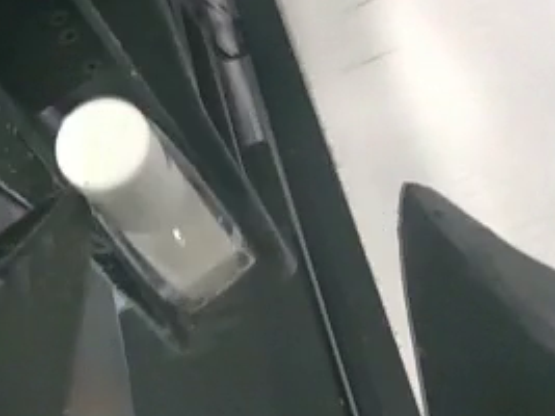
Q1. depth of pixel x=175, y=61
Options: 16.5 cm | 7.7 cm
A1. 16.5 cm

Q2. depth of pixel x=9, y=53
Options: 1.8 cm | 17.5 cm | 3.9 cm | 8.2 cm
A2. 17.5 cm

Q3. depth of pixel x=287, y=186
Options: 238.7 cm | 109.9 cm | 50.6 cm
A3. 50.6 cm

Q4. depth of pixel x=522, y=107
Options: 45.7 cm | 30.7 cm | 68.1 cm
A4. 45.7 cm

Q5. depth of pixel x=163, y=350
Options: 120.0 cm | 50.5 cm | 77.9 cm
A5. 50.5 cm

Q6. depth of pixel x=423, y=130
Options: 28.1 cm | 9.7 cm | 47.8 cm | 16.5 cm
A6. 47.8 cm

